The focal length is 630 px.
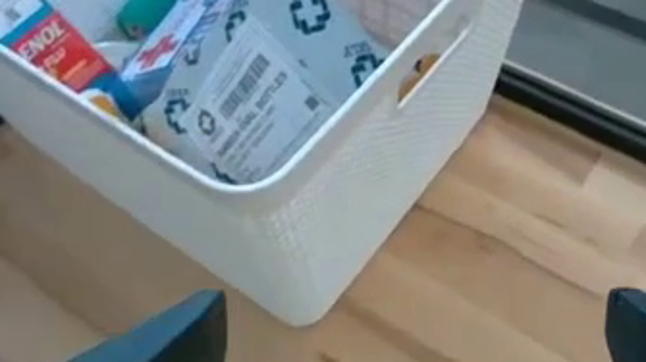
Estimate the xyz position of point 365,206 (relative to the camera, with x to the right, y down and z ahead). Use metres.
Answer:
(0.026, 0.016, 0.376)

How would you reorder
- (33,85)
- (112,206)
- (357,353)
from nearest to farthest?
(33,85) < (357,353) < (112,206)

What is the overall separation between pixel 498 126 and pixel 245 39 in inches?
9.55

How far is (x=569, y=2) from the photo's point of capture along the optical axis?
6.764ft

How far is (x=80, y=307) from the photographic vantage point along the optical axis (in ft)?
1.55

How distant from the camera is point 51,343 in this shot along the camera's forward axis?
1.505ft

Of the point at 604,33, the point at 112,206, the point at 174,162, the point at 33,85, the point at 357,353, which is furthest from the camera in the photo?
the point at 604,33

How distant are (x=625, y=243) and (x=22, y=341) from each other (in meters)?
0.45

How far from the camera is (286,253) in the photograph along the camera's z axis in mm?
326

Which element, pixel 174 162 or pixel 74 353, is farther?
pixel 74 353

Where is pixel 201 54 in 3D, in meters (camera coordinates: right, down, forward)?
(-0.072, -0.076, 0.391)

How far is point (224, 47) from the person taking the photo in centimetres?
39.1

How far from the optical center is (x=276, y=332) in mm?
446

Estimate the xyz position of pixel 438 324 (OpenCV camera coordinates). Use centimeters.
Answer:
(8.3, 10.2, 43.6)

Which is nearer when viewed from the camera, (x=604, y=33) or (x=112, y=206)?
(x=112, y=206)

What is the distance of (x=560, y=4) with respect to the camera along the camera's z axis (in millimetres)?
2062

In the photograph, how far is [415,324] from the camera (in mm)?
438

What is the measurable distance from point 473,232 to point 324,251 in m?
0.16

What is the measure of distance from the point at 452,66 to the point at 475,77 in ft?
0.22

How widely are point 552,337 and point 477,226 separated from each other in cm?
10.2

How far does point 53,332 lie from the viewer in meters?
0.46

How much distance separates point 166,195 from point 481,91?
0.25 meters

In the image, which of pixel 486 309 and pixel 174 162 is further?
pixel 486 309
